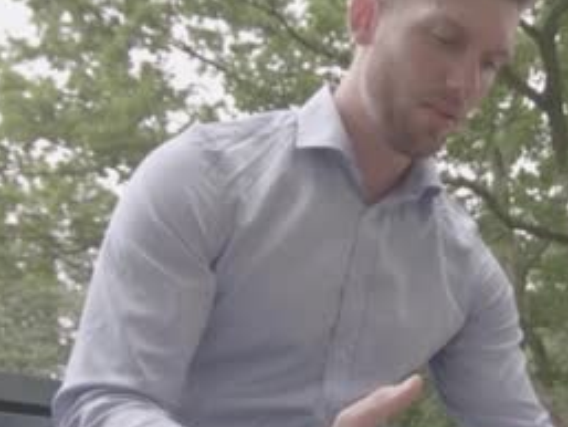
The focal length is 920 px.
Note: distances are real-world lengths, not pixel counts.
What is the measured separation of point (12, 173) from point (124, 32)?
2.37 m

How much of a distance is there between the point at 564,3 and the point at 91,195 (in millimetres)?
6986

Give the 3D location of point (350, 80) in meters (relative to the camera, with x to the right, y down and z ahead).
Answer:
(0.14, -0.28, 1.94)

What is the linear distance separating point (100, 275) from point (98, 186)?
1086cm

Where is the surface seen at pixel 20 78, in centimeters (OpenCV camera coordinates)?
(-332, -172, 1239)

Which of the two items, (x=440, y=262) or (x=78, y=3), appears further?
(x=78, y=3)

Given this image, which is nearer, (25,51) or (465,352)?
(465,352)

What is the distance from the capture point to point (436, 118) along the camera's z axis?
1.78 meters

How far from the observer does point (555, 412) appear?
12.1 metres

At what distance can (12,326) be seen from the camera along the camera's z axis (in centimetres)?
3368

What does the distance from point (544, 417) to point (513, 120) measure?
7.35m

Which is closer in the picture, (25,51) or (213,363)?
(213,363)

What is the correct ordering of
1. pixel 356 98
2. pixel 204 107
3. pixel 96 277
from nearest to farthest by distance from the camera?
pixel 96 277 → pixel 356 98 → pixel 204 107

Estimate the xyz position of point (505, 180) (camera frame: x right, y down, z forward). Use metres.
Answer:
(2.51, -0.38, 10.25)

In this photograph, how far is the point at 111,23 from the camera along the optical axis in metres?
11.8

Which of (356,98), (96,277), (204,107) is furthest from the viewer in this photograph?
(204,107)

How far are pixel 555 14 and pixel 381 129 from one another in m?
6.01

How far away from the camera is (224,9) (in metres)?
10.4

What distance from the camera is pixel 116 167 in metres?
12.0

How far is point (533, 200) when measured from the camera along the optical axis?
31.5 feet

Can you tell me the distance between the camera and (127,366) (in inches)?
56.1

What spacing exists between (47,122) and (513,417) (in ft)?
35.4

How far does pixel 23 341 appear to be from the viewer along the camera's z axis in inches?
1303
